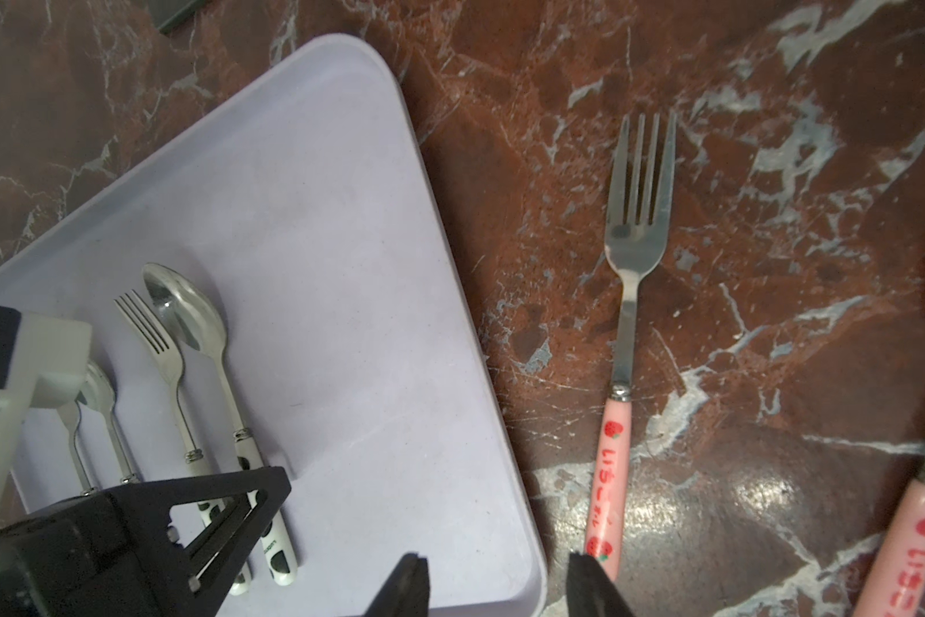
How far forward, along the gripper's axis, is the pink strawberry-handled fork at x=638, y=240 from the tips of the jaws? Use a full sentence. Along the tool axis, the pink strawberry-handled fork at x=638, y=240 sits beyond the tool tip by 0.094 meters.
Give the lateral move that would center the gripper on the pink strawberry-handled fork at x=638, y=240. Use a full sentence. The left-right offset of the pink strawberry-handled fork at x=638, y=240 with respect to the end effector is 0.054 meters right.
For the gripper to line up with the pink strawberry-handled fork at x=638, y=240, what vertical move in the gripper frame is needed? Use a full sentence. Aligning the fingers with the pink strawberry-handled fork at x=638, y=240, as seen in the wrist camera, takes a vertical move of 0.054 meters up.
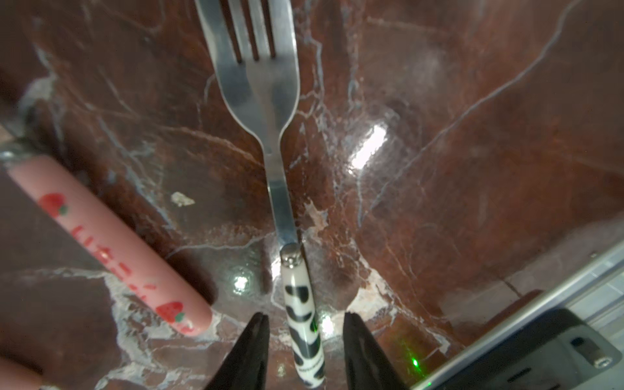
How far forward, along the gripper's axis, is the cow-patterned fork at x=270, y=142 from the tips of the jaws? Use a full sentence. Along the tool axis, the cow-patterned fork at x=270, y=142 sits beyond the tool tip by 0.012 meters.
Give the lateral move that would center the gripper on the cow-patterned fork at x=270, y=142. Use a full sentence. The left-right offset of the cow-patterned fork at x=270, y=142 with respect to the end effector is 0.013 meters left.
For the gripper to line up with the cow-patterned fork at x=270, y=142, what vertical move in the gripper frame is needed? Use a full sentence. Aligning the fingers with the cow-patterned fork at x=270, y=142, as seen in the wrist camera, takes a vertical move of 0.070 meters up.
